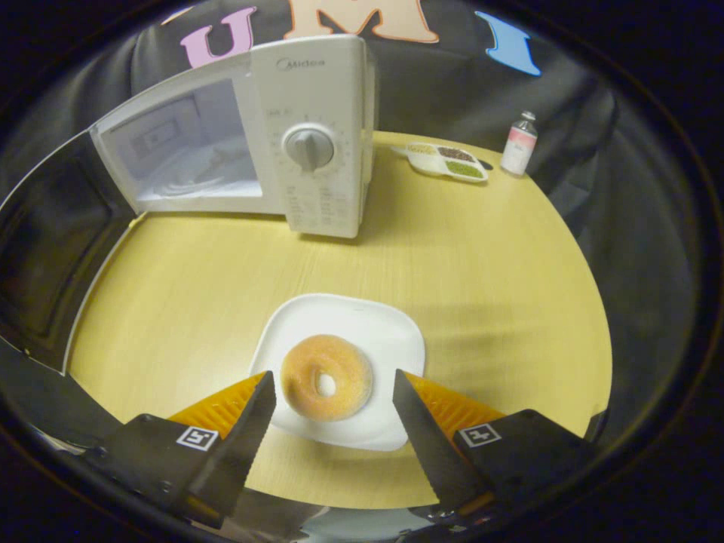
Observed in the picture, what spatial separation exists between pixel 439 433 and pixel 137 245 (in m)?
0.470

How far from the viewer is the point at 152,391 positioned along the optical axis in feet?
0.478

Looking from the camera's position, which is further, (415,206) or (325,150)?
(415,206)

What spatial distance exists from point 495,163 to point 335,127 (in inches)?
19.37

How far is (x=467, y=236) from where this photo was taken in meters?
0.293

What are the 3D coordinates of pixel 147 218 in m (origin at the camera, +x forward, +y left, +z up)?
(0.312, 0.404, 0.122)

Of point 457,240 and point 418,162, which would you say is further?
point 418,162

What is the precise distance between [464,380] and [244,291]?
23.9cm

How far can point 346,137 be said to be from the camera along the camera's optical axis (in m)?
0.164

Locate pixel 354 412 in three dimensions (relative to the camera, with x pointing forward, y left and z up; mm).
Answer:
(153, 3, -120)

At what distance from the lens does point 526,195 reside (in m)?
0.380

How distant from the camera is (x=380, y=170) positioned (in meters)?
0.387

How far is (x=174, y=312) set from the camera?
20.8 cm

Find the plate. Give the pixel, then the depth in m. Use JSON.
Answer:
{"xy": [395, 347], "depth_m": 0.197}

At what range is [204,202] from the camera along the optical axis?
0.277 metres

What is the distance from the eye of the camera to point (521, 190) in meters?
0.390

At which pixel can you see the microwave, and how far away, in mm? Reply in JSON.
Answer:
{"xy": [303, 136], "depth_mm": 159}

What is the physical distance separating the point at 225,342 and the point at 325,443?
5.53 inches

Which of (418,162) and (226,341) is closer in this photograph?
(226,341)
